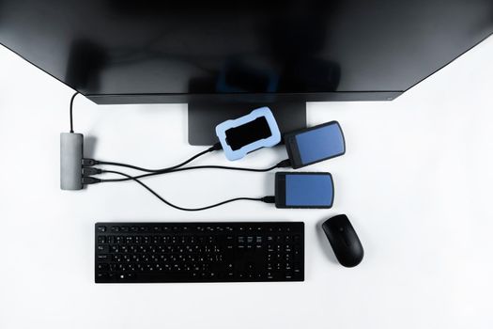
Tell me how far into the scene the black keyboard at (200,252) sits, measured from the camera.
about 95.9 centimetres

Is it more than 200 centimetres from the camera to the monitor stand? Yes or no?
no

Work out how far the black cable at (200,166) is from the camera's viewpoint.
about 97.6 centimetres

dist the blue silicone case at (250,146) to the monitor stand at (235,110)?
about 8.9 centimetres

